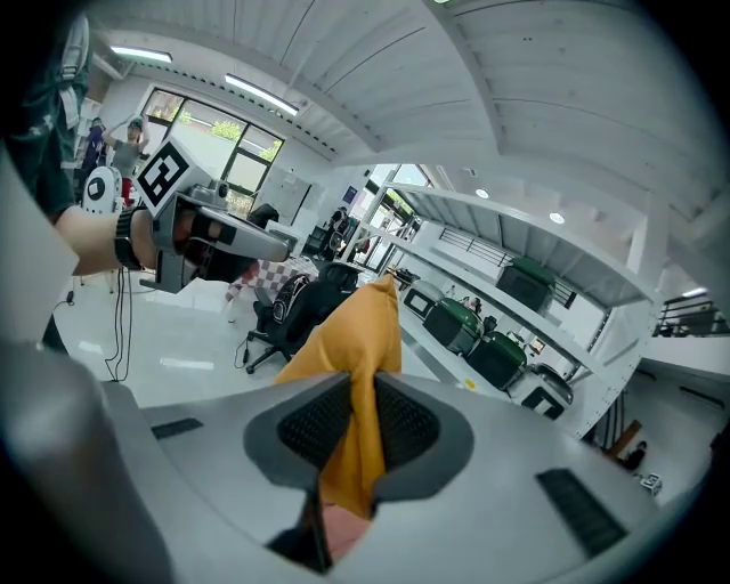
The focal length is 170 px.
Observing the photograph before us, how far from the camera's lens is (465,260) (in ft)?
18.224

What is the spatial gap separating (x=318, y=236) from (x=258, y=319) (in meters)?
3.443

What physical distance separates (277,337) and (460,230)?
175.1 cm

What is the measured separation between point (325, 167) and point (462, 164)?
3.482 m

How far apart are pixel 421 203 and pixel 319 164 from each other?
357.7cm

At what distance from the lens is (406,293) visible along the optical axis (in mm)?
1310

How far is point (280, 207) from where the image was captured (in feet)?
11.013

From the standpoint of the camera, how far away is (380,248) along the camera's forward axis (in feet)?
19.847

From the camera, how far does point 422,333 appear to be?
94.0 centimetres

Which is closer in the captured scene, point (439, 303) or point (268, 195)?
point (439, 303)

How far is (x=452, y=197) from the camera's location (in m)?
0.924

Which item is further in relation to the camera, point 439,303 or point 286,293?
point 286,293

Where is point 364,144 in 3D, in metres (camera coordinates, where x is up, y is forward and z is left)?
(2.634, 2.625, 0.024)

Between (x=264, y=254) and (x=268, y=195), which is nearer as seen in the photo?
(x=264, y=254)

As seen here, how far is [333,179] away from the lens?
3970 mm

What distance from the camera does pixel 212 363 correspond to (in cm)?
100.5

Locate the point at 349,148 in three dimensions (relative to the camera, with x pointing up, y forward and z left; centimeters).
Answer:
(298.3, 310.3, 34.7)
